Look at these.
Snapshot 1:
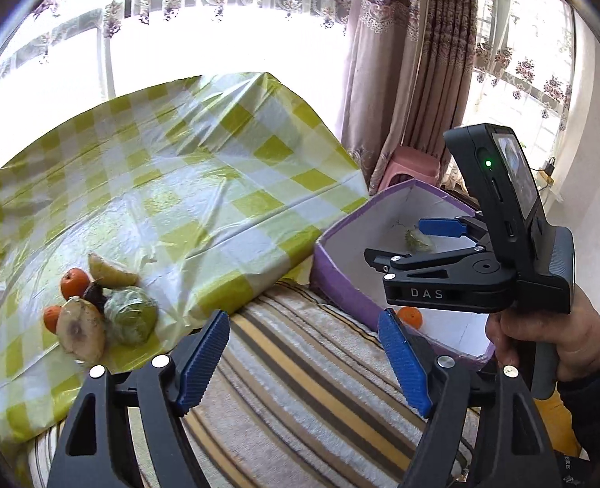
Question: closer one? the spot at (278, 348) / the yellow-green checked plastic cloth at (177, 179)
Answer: The spot at (278, 348)

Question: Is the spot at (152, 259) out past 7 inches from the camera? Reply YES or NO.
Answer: YES

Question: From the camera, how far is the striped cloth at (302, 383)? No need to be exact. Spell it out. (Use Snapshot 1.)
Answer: Six inches

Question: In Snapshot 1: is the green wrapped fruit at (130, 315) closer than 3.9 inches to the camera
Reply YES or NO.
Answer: NO

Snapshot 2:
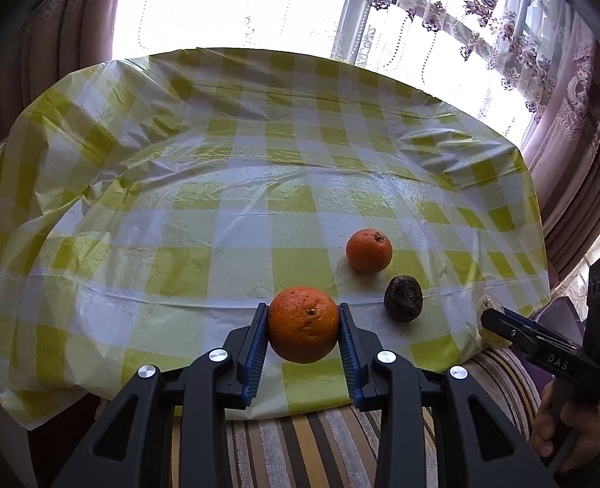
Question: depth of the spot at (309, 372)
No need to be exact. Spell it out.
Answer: Six inches

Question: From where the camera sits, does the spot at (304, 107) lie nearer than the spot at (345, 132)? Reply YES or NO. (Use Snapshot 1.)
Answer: YES

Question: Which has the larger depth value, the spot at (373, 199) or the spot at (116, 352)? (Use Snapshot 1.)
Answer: The spot at (373, 199)

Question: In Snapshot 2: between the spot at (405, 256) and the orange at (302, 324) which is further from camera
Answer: The spot at (405, 256)

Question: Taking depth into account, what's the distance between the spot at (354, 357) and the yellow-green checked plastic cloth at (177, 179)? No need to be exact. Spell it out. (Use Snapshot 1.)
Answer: Fifteen inches

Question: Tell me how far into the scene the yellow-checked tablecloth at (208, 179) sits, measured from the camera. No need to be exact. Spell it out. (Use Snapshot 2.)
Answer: Twelve inches

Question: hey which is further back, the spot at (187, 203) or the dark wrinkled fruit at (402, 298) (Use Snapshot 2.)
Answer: The spot at (187, 203)

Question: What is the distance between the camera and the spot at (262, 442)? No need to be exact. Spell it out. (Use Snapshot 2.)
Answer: Five inches

